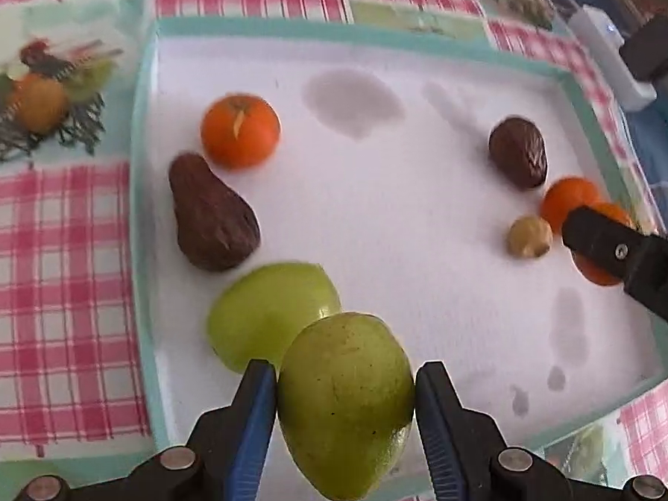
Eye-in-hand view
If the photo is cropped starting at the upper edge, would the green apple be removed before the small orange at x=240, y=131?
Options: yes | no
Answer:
no
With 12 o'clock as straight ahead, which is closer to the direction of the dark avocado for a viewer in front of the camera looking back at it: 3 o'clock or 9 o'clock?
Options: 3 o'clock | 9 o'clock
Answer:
3 o'clock
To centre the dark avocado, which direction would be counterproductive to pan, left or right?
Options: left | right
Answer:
right
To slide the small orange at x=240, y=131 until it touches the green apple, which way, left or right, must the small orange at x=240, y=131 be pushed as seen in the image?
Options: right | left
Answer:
right
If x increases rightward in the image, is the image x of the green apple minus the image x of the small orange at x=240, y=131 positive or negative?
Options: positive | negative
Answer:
positive
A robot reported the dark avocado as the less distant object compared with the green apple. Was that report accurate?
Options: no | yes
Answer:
no
